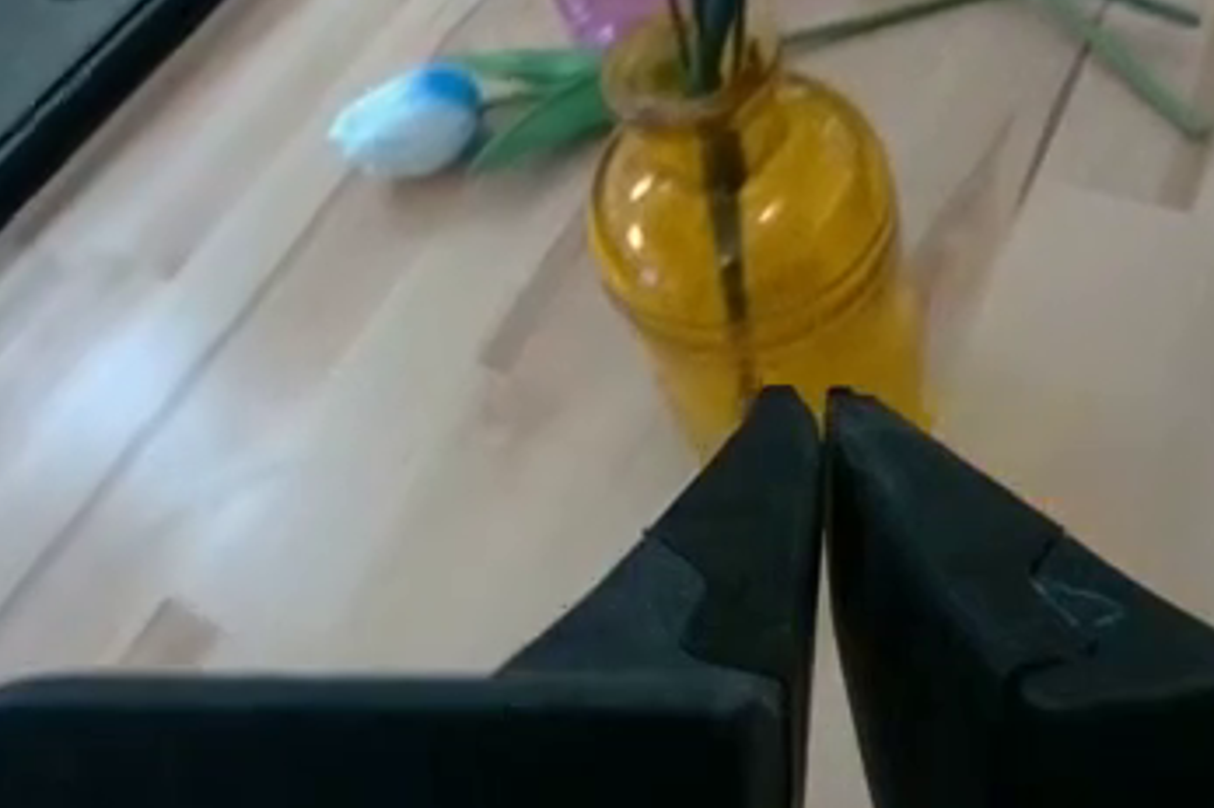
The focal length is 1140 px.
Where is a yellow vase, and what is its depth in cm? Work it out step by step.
Position in the image: (743, 194)
Opposite edges: (592, 254), (896, 207)
Span in the image = sqrt((896 - 592)^2 + (254 - 207)^2) = 308 px
Physical span: about 6.1 cm
Distance from the camera = focal length * physical span / span in the image = 1140 * 6.1 / 308 = 22.6 cm
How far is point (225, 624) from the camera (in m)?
0.303
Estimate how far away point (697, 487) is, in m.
0.083
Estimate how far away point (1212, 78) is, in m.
0.331
